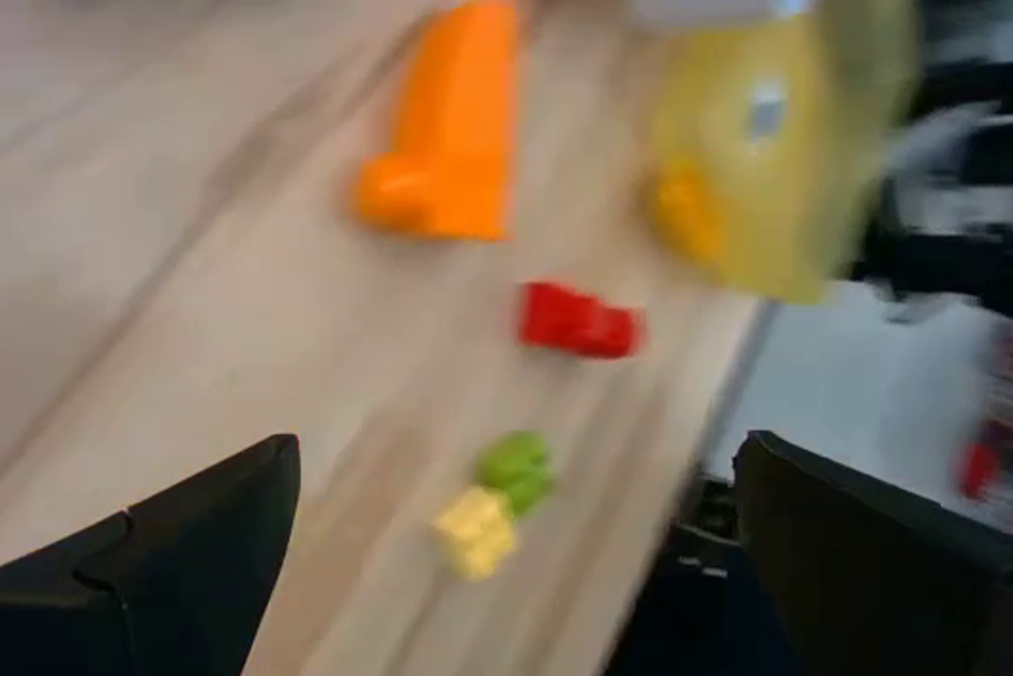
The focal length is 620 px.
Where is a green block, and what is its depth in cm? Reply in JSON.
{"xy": [515, 473], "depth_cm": 30.0}
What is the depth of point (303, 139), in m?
0.227
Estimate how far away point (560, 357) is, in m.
0.345
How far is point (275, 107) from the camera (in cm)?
21.8
